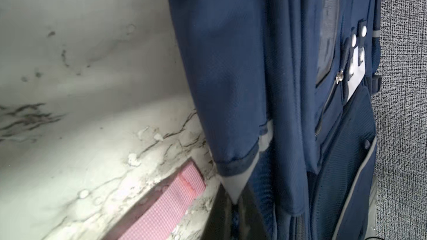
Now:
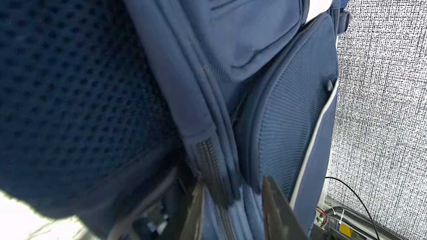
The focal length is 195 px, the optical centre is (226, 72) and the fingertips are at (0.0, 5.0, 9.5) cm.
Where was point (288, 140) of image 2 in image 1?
[330, 194]
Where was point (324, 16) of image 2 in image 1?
[360, 90]
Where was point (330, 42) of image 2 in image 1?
[365, 105]
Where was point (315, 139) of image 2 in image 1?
[353, 191]
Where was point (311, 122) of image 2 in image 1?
[349, 177]
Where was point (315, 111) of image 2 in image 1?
[352, 168]
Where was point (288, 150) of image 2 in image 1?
[331, 203]
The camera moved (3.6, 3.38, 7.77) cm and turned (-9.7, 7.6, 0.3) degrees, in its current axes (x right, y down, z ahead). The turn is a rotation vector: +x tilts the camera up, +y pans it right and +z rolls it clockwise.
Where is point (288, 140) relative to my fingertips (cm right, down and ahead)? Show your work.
Same point in image 1: (330, 194)
Lens distortion: small
Corrected for the turn = (330, 194) rotated by (9.7, -7.6, -0.3) degrees = (292, 147)
Parallax in y = 147 - 140 = 7 px, too small to triangulate
Depth by eye ≈ 13.6 cm
Right of the camera ≈ 4.3 cm
Down from the camera ≈ 4.4 cm
From the fingertips = (right, down, depth) - fingertips = (4.3, 4.4, 13.6) - (0.0, 5.0, 9.5) = (4.3, -0.6, 4.1) cm
Between the fingers? no
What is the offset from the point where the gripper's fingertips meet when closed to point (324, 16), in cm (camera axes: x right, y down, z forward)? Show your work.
Same point in image 1: (360, 90)
Lens distortion: small, but non-square pixels can throw off triangulation
Depth by eye ≈ 18.2 cm
Right of the camera ≈ 9.1 cm
Down from the camera ≈ -4.9 cm
From the fingertips = (right, down, depth) - fingertips = (9.1, -4.9, 18.2) - (0.0, 5.0, 9.5) = (9.1, -9.9, 8.7) cm
Between the fingers? no
